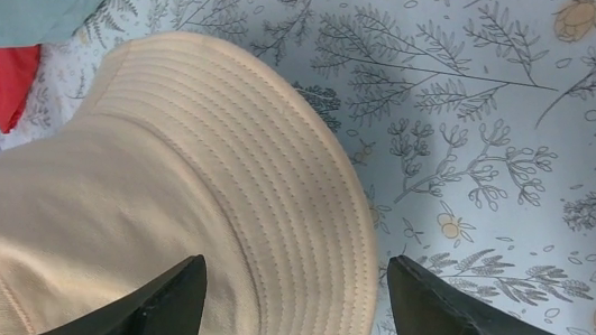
Which vertical line of a 3x3 composition grid lies closer to the tan hat: left or right?
(1) left (2) right
-> 1
If a grasp were aimed at the exact centre of this view, on which side of the gripper would the tan hat be, left or right?
(1) left (2) right
-> 1
